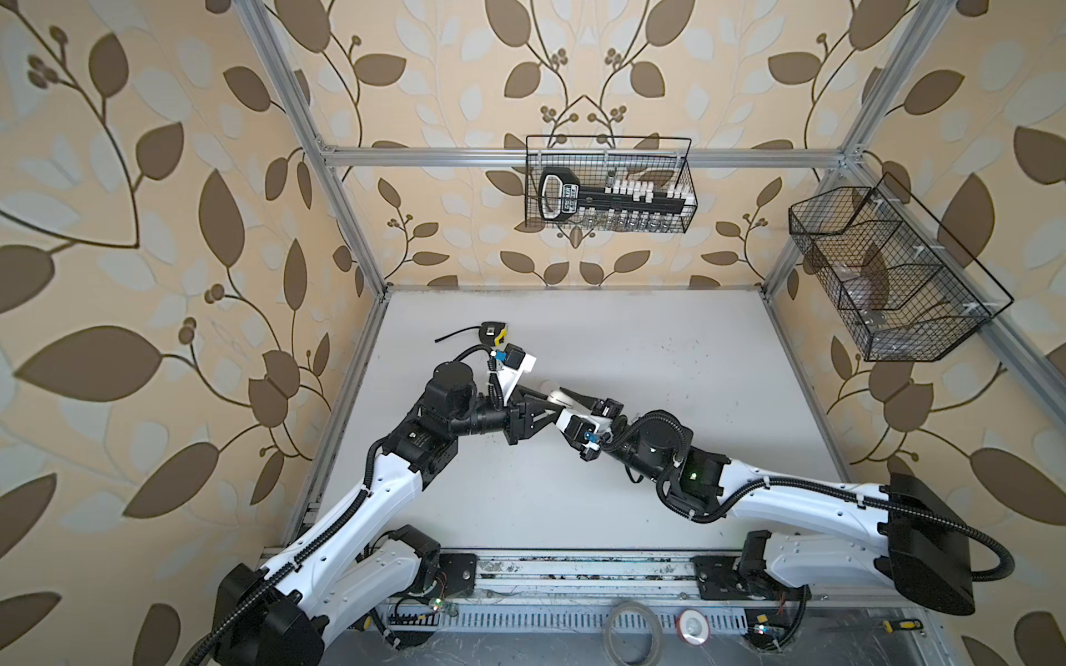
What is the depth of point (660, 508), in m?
0.58
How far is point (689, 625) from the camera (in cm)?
69.9
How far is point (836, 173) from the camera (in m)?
0.94
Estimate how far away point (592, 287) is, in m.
1.26
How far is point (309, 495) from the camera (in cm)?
89.4
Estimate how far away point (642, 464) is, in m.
0.56
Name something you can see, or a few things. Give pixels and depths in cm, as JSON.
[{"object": "white round disc", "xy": [693, 626], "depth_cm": 70.0}, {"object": "grey tape roll", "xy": [620, 608], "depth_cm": 68.8}, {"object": "black yellow screwdriver", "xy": [904, 624], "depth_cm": 69.6}]
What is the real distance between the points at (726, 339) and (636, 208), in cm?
47.3
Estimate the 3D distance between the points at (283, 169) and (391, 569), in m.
0.80
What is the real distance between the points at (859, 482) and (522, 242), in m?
0.99
